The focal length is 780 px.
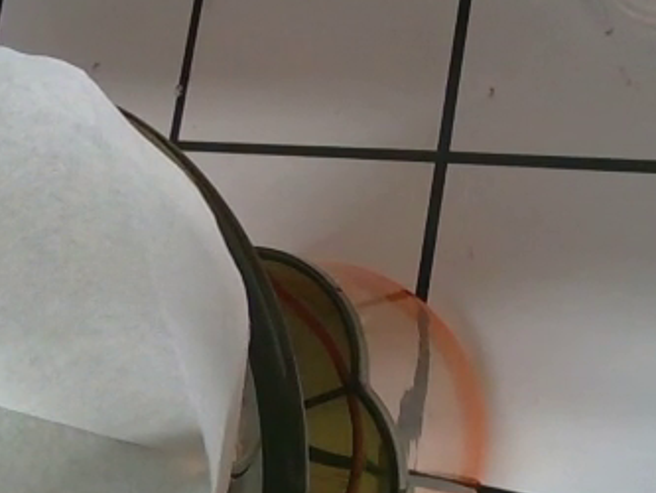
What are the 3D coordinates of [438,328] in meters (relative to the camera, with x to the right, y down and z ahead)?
(0.033, 0.025, 0.243)

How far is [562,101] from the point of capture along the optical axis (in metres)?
0.247

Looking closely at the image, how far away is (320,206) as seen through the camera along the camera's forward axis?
0.869ft

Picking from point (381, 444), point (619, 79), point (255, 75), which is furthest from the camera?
point (255, 75)

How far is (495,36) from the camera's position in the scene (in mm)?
258

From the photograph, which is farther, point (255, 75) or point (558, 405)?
point (255, 75)

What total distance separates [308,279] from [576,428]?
107 millimetres

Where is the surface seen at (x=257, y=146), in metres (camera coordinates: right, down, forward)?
(-0.025, -0.035, 0.277)

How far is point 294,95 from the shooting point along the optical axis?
276 millimetres

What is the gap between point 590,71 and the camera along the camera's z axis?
24.6 cm

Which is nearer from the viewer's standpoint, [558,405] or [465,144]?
[558,405]

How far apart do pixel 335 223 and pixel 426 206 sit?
30mm

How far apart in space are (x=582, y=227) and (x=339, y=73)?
0.095m

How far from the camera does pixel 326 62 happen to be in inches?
10.83

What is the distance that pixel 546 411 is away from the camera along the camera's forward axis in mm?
229

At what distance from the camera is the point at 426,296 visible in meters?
0.247

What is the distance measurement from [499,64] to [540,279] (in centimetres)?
7.0
